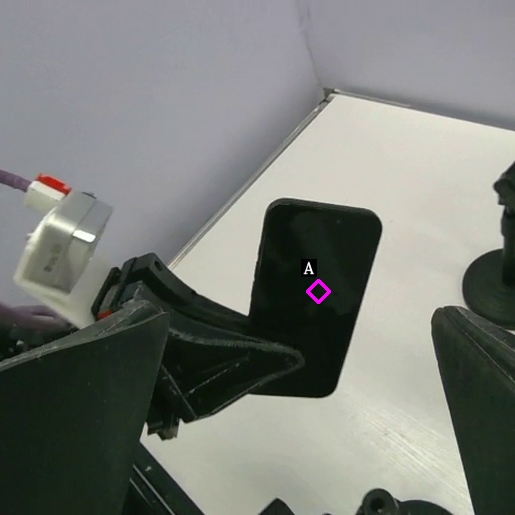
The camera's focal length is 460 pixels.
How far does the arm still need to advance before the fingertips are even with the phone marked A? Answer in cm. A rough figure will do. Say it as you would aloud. Nine centimetres.
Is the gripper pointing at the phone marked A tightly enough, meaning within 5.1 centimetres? No.
